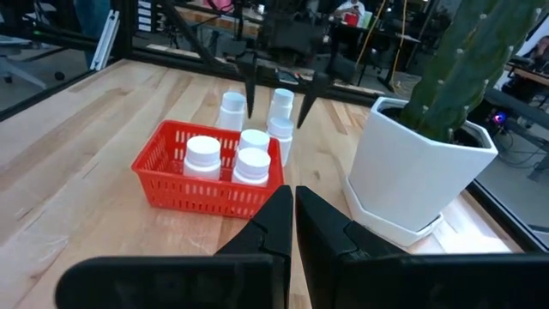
[INFO] range to the green cactus: 248 mm
[INFO] estimated width of the pill bottle near [202, 154]: 37 mm
[INFO] the red basket near [177, 192] z distance from camera: 295 mm
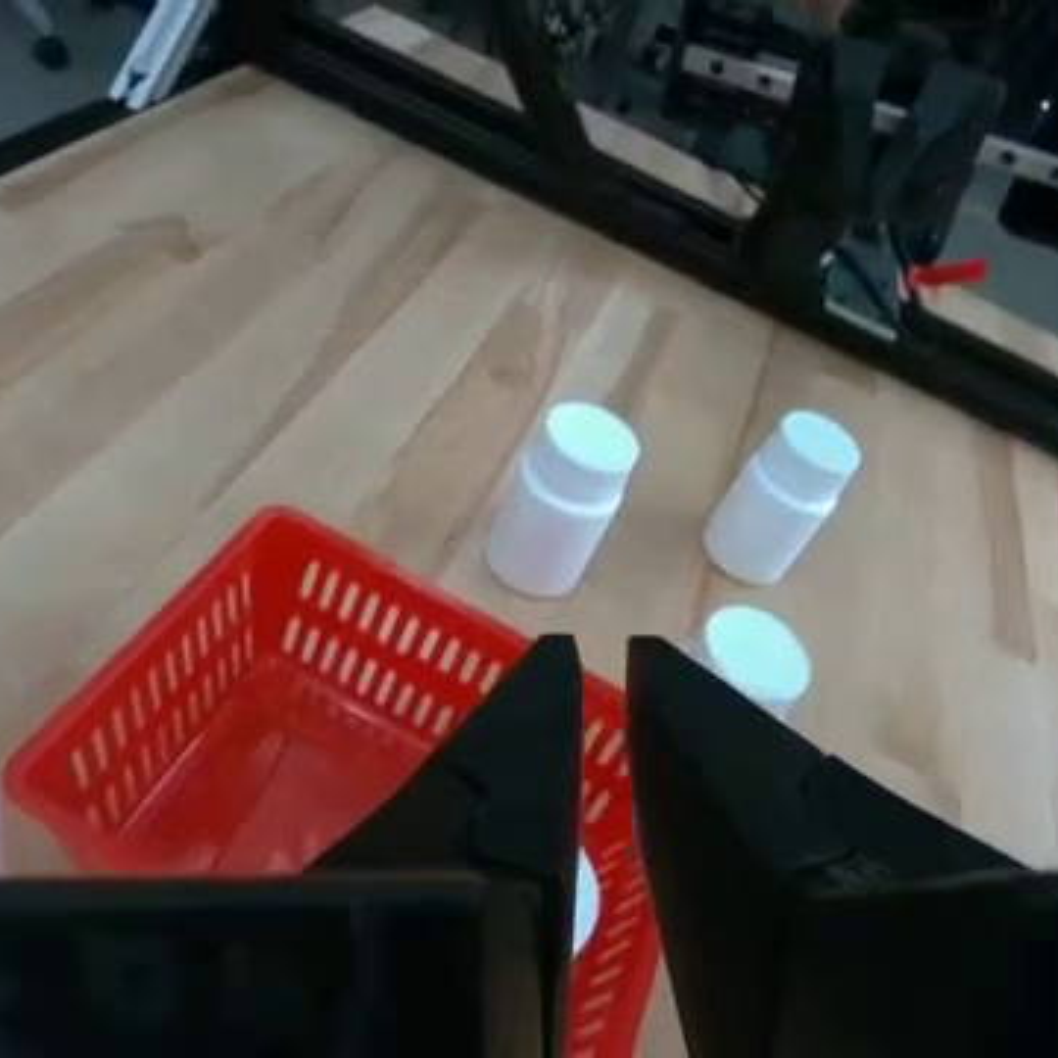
[INFO] range to the red basket: 298 mm
[INFO] estimated width of the bottle near [580, 456]: 37 mm
[INFO] the bottle near [580, 456] z distance from camera: 331 mm
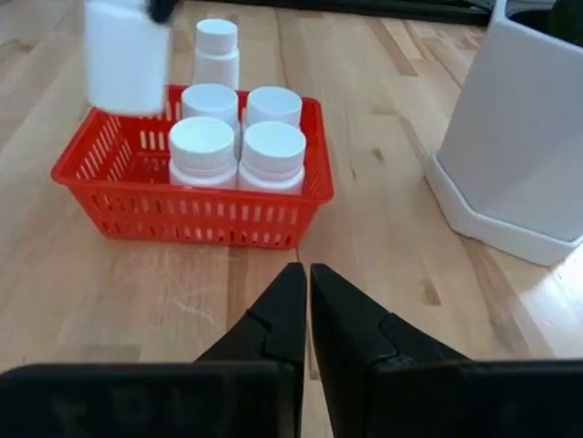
[INFO] range to the red basket: 272 mm
[INFO] the pill bottle near [271, 174] z distance from camera: 222 mm
